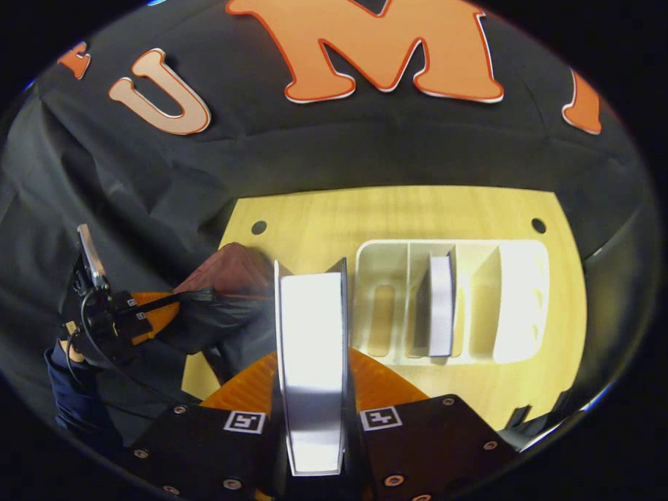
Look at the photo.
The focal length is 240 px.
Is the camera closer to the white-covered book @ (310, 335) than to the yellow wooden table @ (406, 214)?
Yep.
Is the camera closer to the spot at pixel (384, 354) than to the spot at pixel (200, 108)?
Nope.
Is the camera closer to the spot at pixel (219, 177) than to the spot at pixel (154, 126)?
Nope.
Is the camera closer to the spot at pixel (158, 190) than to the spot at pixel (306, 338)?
Nope.
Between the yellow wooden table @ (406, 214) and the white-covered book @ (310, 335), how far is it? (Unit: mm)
Approx. 478 millimetres.
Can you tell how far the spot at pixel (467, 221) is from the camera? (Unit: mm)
Approx. 487 millimetres.
